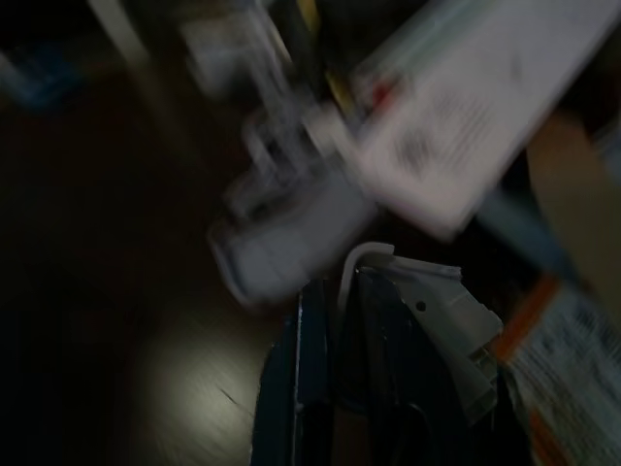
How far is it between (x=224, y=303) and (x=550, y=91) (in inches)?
6.58

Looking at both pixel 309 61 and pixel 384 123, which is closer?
pixel 384 123

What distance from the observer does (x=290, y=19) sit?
0.974 feet

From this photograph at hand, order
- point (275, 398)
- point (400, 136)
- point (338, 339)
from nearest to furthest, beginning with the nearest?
point (275, 398) < point (338, 339) < point (400, 136)

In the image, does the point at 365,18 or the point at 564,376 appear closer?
the point at 564,376

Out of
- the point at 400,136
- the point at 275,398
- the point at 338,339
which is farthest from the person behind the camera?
the point at 400,136

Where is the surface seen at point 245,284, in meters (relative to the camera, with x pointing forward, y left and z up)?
(0.178, 0.030, -0.027)

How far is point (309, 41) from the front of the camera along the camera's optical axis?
0.289 metres

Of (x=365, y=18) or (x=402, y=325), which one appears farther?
(x=365, y=18)

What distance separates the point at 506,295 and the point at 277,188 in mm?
128

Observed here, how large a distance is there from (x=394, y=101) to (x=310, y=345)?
14.0 centimetres

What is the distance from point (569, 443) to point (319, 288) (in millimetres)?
86

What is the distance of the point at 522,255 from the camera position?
0.161m

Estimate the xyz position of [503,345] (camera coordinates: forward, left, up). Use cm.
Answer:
(13.2, -6.5, -4.1)

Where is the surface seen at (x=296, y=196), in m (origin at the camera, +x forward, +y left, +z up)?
(0.212, 0.008, 0.016)

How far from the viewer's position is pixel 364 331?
0.089 m

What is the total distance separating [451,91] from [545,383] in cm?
12.0

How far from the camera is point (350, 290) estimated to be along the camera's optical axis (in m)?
0.108

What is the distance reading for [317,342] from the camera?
80 mm

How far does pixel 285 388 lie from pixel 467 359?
0.189 feet

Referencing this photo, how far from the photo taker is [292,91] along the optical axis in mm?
288

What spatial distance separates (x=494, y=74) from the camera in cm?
17.1

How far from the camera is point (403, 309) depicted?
0.089 meters
